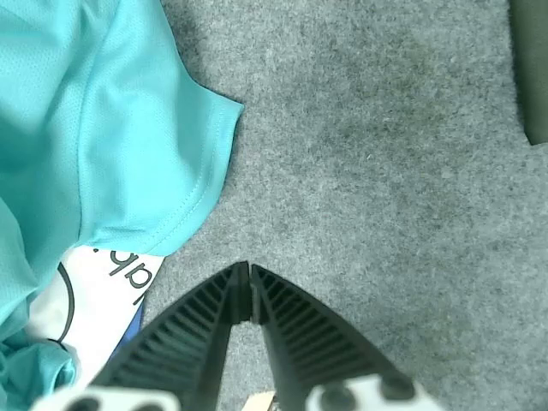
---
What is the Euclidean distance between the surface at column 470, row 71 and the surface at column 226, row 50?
~14.2 centimetres.
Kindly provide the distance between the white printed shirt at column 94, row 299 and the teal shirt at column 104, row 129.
~9.3 centimetres.
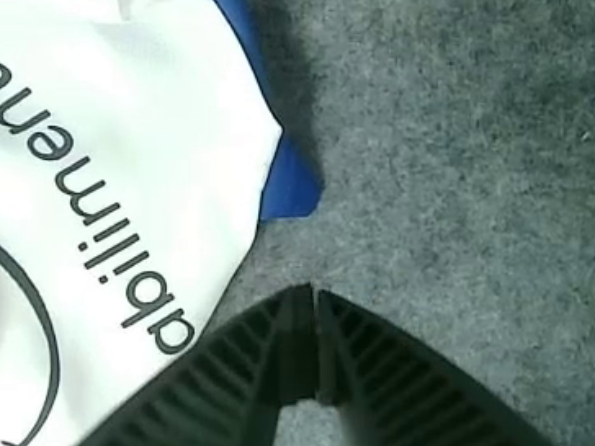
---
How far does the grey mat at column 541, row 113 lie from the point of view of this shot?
~24.5 centimetres.
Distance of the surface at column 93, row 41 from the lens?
~22.3 centimetres.
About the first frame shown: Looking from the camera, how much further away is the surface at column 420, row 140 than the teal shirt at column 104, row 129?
~4.5 centimetres.
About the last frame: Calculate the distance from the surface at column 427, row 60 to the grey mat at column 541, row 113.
~4.3 centimetres.
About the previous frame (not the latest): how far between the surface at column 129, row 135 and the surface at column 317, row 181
~10.9 centimetres.
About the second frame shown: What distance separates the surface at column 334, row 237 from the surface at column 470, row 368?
~6.5 centimetres.
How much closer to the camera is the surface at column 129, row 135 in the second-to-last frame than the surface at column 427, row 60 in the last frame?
6.3 centimetres.
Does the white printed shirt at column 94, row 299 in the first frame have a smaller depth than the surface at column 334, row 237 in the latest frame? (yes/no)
Yes.
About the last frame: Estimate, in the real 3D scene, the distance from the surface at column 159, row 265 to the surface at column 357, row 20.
~10.7 centimetres.
